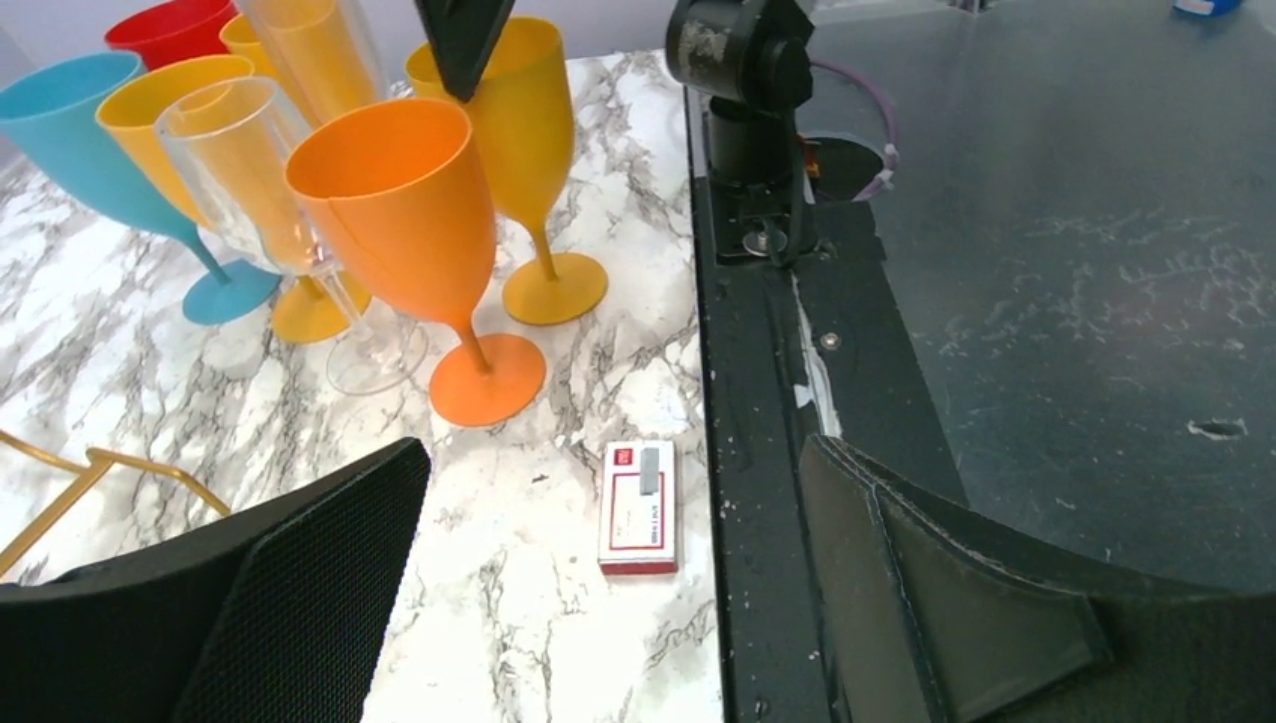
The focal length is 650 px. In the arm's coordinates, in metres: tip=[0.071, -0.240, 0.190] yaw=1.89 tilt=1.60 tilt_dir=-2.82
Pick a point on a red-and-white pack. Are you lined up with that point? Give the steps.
Red-and-white pack: at (640, 482)
Going straight down, the gripper lands at: (679, 688)
Offset right in the picture ≈ -0.015 m
Offset up in the picture ≈ 0.095 m
Picture right, in the arm's axes = (cos(yaw), sin(yaw)) = (cos(1.89), sin(1.89)) = (-0.314, 0.949)
Picture up, in the arm's axes = (-sin(yaw), cos(yaw)) = (-0.949, -0.314)
Move = offset right * picture right + offset up * picture up = -0.015 * (-0.314, 0.949) + 0.095 * (-0.949, -0.314) = (-0.085, -0.044) m
Goal = tip + move = (0.071, -0.240) + (-0.085, -0.044) = (-0.014, -0.284) m
Length of the move = sqrt((-0.085)^2 + (-0.044)^2) = 0.096 m
Lined up (within 0.02 m)? 0.096 >= 0.02, so no
